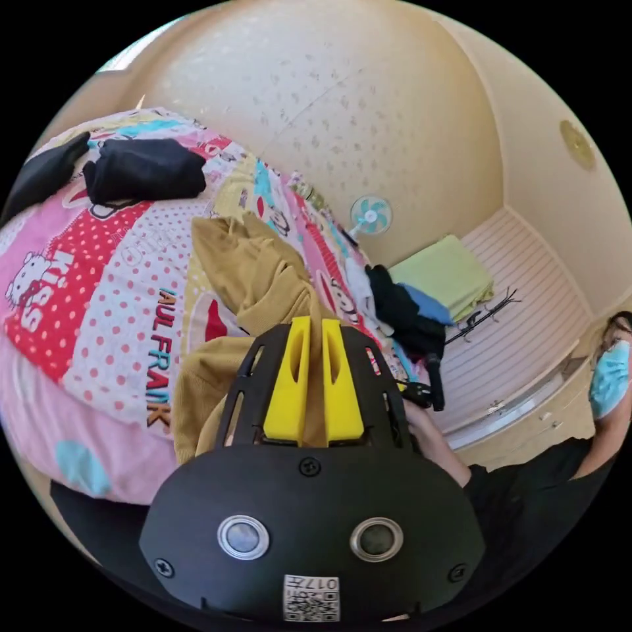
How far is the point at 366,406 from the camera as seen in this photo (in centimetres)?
7.0

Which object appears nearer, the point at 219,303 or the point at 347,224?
the point at 219,303

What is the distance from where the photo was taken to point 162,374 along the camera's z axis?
0.14 meters

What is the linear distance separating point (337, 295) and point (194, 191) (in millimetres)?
513

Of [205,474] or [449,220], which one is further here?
[449,220]

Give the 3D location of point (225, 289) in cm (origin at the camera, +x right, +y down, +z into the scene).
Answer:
(-13.2, -4.6, 23.9)

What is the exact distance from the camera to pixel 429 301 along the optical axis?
0.83 m

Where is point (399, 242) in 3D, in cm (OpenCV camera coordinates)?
(96.3, -96.8, 200.9)

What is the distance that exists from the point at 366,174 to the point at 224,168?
4.275 ft

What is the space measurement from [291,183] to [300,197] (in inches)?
5.07

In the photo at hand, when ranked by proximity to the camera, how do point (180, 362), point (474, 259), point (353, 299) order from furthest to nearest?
point (474, 259)
point (353, 299)
point (180, 362)

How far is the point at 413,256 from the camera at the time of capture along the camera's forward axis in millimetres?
2219

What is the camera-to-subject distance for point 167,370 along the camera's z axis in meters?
0.14

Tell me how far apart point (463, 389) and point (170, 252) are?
2793mm

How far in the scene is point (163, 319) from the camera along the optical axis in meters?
0.16

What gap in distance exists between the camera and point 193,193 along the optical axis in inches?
11.74

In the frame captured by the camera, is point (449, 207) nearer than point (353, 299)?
No

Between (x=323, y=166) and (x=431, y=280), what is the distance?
173.8 centimetres

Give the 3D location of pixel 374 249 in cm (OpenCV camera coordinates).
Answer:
(63.4, -85.2, 200.5)

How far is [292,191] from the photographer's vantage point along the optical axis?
1.09m

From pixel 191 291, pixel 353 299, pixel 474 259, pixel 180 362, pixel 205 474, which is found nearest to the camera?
pixel 205 474

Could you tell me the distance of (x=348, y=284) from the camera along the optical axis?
0.79 m

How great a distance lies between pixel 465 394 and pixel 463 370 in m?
0.32
